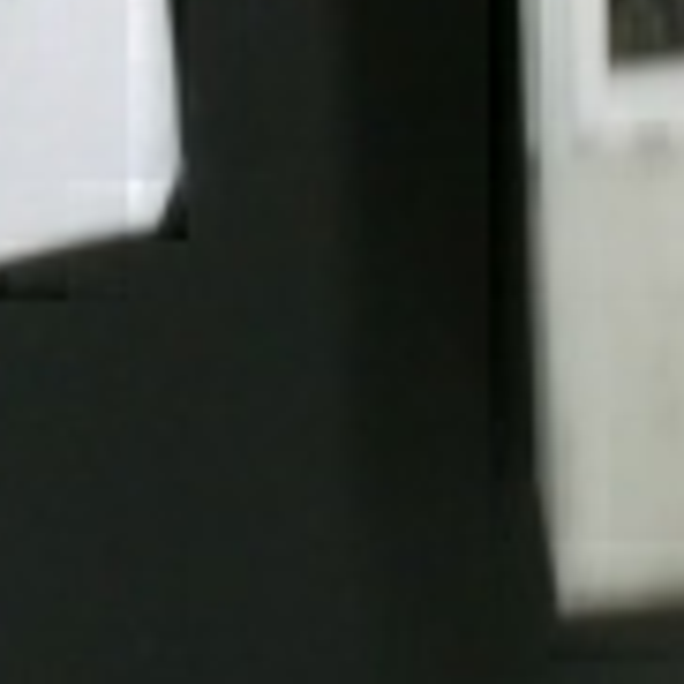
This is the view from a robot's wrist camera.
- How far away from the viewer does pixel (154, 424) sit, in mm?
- about 118mm
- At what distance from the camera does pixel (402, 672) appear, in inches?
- about 4.6in
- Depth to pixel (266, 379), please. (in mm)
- about 117mm
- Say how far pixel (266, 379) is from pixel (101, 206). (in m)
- about 0.018m
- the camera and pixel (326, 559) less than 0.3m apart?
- yes
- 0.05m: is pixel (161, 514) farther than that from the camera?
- yes
